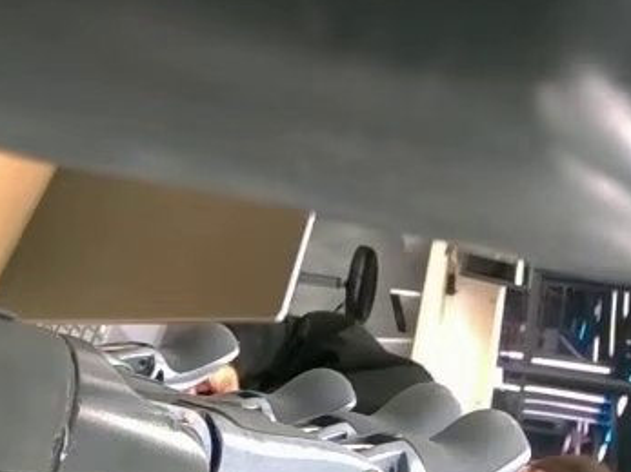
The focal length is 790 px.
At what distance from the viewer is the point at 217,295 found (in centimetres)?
42.8

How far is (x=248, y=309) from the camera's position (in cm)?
41.2

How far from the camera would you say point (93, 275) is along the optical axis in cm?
48.9

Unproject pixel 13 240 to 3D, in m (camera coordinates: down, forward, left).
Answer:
(0.002, 0.512, 0.196)

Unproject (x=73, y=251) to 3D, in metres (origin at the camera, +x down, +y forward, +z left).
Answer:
(0.009, 0.509, 0.156)

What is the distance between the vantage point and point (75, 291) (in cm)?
48.9

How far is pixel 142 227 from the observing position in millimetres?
493

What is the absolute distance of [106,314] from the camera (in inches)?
18.31

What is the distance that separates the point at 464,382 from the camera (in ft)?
9.709

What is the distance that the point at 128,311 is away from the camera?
18.05 inches

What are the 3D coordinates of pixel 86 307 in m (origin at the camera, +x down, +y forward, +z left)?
(0.043, 0.477, 0.138)

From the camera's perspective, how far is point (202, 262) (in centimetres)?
44.8
